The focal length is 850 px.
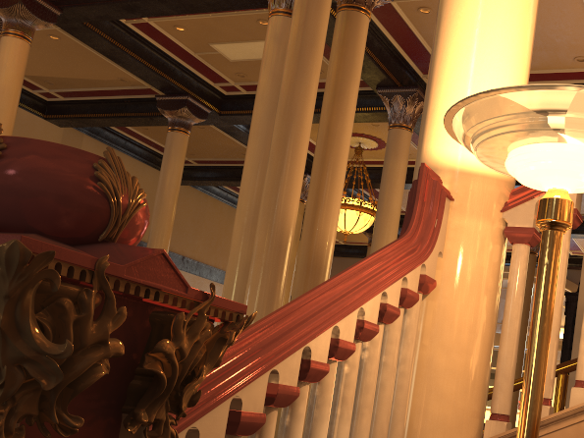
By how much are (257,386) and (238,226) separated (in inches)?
286

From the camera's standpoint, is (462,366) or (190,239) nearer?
(462,366)

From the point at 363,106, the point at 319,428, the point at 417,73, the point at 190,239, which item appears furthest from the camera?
the point at 190,239

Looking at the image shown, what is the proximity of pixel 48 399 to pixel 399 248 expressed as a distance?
5.09 ft

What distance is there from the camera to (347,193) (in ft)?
63.0

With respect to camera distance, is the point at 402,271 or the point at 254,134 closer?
the point at 402,271

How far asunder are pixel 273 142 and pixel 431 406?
18.6 ft

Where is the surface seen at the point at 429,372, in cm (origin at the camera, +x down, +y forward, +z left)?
(48, 263, -44)

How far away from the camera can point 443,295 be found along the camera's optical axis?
2.68 metres

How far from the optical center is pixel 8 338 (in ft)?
3.32

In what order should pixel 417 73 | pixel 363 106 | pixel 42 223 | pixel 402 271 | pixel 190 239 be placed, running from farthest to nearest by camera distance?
pixel 190 239
pixel 363 106
pixel 417 73
pixel 402 271
pixel 42 223

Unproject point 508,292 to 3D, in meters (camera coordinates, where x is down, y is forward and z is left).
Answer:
(0.24, 2.72, -0.71)

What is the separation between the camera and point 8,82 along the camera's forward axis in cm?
1134

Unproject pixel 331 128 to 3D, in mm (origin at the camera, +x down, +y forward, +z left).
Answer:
(-908, 8788, -397)

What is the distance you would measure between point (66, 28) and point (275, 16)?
4.15 m

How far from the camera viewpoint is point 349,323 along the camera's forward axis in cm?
214

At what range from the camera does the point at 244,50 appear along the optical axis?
12.9 m

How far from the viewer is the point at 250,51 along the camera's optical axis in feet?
42.2

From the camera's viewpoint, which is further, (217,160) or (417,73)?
(217,160)

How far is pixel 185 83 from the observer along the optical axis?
14.1 m

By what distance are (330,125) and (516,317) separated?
6250mm

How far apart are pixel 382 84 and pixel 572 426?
33.6ft

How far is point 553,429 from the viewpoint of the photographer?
8.20ft
